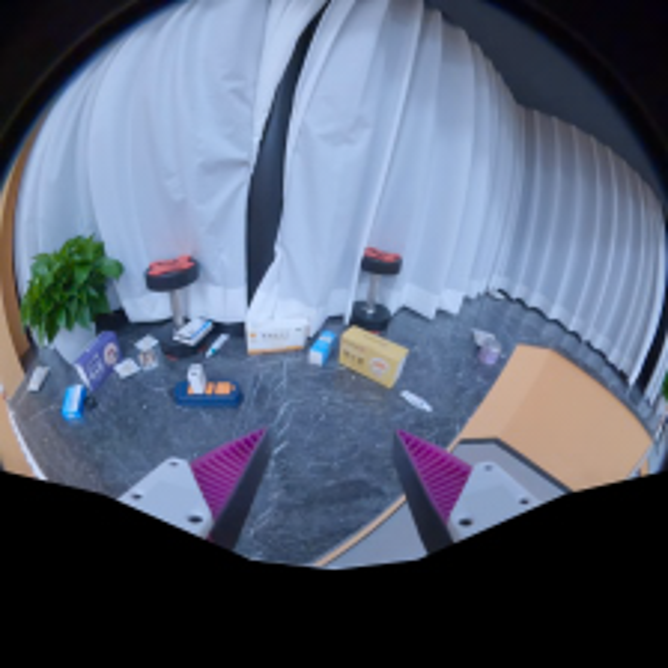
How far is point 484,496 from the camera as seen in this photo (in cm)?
7.2

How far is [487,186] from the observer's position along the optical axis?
809mm

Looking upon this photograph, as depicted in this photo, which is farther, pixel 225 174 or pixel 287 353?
pixel 287 353

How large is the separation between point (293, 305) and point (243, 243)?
0.243m

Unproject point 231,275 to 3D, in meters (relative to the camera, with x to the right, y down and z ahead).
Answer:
(-0.285, -0.158, 0.671)

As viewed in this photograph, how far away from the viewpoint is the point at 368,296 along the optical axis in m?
0.938

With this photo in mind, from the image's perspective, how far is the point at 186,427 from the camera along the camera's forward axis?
0.483 metres

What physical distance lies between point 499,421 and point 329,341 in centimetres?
142.5

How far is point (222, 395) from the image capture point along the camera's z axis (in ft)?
1.805

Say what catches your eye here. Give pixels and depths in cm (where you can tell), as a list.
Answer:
- potted green plant (73, 284)
- dark grey marbled tabletop (314, 418): 57.1 cm
- tan wooden board (556, 418)
- yellow box (374, 356): 67.2 cm

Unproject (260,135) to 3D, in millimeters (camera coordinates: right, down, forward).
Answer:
(-182, -490, 487)

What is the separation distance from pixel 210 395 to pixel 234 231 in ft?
1.364

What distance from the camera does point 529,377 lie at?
1.190 metres

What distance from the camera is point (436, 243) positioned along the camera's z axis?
902 millimetres

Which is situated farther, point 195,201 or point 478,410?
point 478,410

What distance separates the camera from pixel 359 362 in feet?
2.329

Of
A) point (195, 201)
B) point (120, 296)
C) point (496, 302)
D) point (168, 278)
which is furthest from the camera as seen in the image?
point (496, 302)

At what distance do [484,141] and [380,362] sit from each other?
3.152ft
